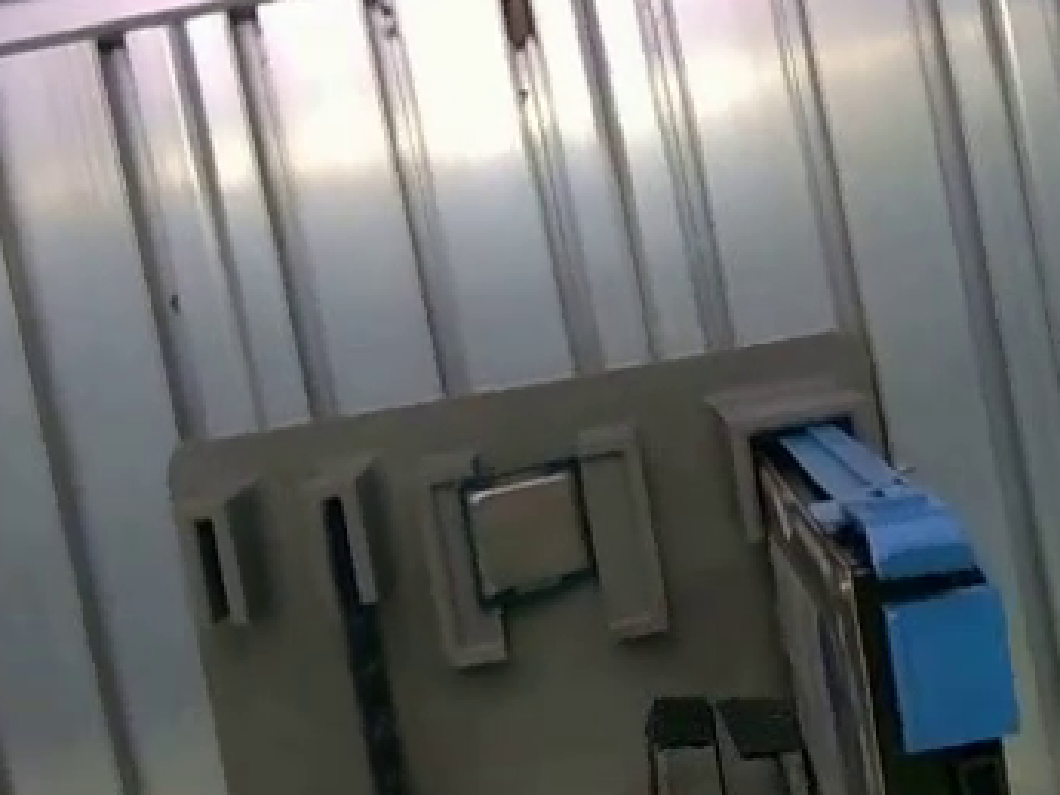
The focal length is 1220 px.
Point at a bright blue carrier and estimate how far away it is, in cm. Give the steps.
Position in the image: (917, 609)
Edges: (858, 600), (975, 554)
Span in the image = √((975 − 858)² + (600 − 554)²) = 126 px
Physical span ≈ 2.2 cm
Distance from the camera = focal length × physical span / span in the image = 1220 × 2.2 / 126 = 21.3 cm
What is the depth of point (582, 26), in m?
0.364
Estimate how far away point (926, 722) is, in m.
0.208
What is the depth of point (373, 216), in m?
0.363
